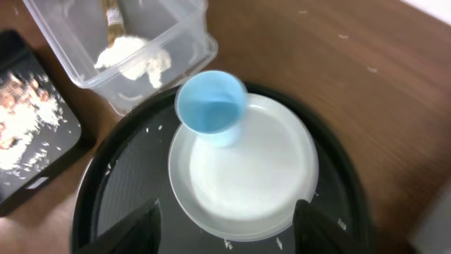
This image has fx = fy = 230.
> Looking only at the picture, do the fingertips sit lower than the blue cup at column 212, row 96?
Yes.
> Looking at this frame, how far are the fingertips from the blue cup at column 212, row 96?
Distance is 8.2in.
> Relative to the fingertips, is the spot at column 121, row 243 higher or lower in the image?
In the image, the spot at column 121, row 243 appears lower than the fingertips.
